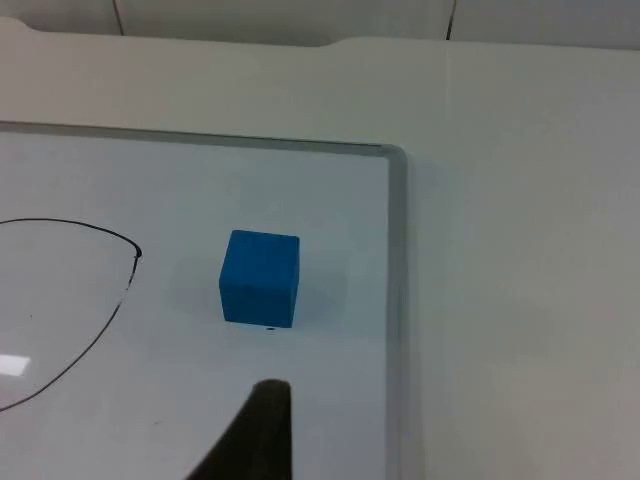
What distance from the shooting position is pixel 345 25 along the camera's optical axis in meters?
0.716

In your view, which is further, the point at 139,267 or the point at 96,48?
the point at 96,48

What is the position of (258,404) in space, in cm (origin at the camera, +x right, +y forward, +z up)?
(-1.0, 10.5, -2.5)

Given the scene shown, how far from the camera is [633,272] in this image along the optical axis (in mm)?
488

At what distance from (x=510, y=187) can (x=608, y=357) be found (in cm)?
18.0

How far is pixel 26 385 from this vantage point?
0.415m

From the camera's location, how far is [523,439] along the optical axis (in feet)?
1.299

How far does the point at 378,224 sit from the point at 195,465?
24.4 centimetres

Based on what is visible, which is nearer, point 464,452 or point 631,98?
point 464,452

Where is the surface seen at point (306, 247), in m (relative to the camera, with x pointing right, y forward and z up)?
(-0.010, 0.497, 0.008)

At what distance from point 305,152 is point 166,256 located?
171mm

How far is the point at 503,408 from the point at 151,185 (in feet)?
1.135

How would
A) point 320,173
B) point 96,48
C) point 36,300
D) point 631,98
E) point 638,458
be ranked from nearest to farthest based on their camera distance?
point 638,458
point 36,300
point 320,173
point 631,98
point 96,48

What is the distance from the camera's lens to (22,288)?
468 mm

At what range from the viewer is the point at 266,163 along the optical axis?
565mm

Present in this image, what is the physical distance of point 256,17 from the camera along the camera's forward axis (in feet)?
2.357

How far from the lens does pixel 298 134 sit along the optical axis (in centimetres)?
59.9

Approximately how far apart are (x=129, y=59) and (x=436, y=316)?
0.460 meters

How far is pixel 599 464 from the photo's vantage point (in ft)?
1.266

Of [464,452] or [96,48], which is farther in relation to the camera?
[96,48]

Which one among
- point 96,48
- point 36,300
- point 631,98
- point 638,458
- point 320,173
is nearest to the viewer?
point 638,458

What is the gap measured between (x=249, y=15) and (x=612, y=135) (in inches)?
16.49

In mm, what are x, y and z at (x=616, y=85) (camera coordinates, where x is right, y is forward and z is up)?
(318, 658, 184)
